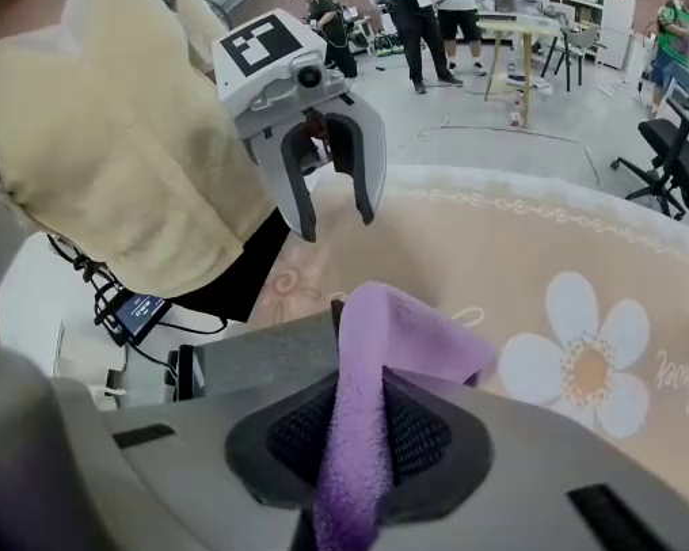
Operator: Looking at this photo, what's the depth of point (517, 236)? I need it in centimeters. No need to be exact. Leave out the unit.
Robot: 17
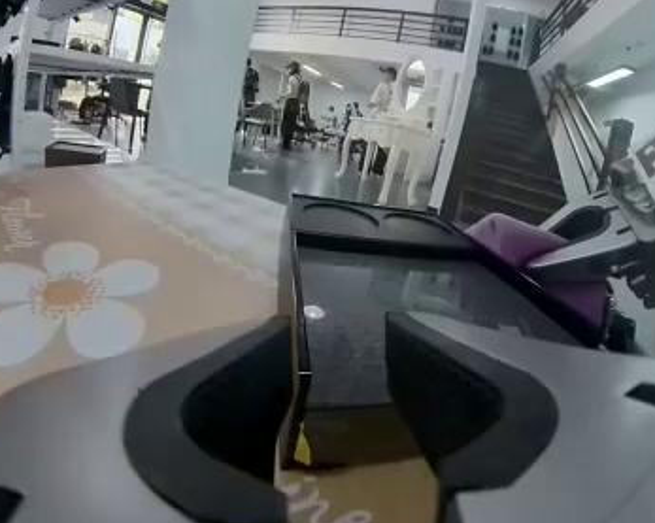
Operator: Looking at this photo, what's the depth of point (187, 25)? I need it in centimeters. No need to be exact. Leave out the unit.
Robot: 66
